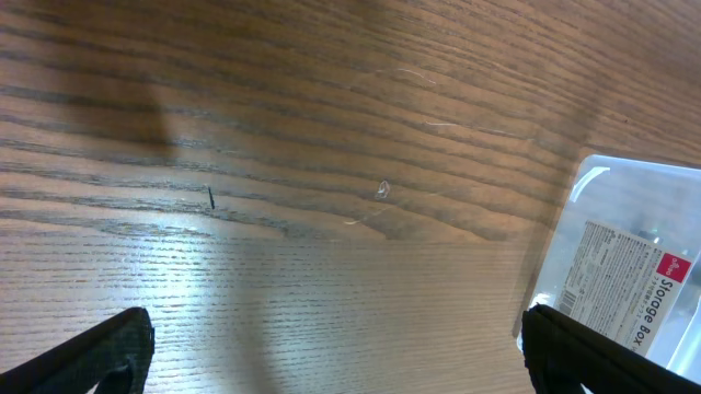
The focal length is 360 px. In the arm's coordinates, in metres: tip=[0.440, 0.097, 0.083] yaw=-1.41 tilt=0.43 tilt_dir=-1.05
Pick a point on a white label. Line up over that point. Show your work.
White label: at (627, 277)
Where the gripper would land: (277, 212)
Error right in the picture ≈ 0.185 m
Error up in the picture ≈ -0.043 m
Picture right, in the arm's axes = (cos(yaw), sin(yaw)) = (cos(-1.41), sin(-1.41)) = (0.160, -0.987)
Picture up, in the arm's axes = (-sin(yaw), cos(yaw)) = (0.987, 0.160)
Move = error right * picture right + error up * picture up = 0.185 * (0.160, -0.987) + (-0.043) * (0.987, 0.160) = (-0.013, -0.189) m
New position = tip + move = (0.440, 0.097) + (-0.013, -0.189) = (0.427, -0.092) m
Distance to move = sqrt((-0.013)^2 + (-0.189)^2) = 0.189 m
Lined up before the move (within 0.02 m)? 0.189 >= 0.02, so no
